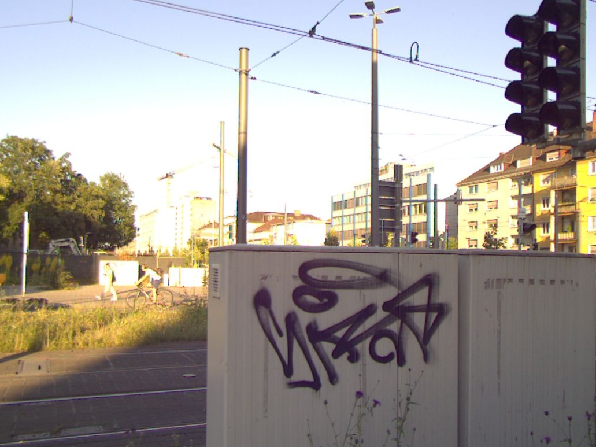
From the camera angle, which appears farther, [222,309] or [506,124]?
[506,124]

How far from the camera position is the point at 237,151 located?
13.7 meters

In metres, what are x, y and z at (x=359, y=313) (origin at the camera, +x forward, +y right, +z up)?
(2.47, 0.27, -0.38)

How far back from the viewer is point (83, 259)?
44.4 metres

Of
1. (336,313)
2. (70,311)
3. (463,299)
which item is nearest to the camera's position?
(336,313)

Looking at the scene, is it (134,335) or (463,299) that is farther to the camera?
(134,335)

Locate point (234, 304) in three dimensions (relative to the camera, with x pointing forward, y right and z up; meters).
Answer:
(2.31, -0.26, -0.32)

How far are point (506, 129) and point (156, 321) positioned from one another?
374 inches

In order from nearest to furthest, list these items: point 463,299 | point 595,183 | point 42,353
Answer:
point 463,299
point 42,353
point 595,183

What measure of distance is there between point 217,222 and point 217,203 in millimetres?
1253

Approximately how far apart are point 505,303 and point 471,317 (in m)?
0.21

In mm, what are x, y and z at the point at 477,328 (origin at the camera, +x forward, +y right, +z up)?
(2732, 867, -490)

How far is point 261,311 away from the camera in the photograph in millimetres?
2314

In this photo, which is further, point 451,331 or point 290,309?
point 451,331

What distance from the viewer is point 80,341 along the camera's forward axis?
9.86m

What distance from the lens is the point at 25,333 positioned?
9.82 m

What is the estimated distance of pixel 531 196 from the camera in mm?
80006

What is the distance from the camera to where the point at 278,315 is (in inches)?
93.9

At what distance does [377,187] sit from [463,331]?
97.0ft

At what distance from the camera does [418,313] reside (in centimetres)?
263

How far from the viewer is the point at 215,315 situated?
7.52 ft

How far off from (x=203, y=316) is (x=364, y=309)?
0.71m

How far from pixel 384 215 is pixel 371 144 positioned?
433cm
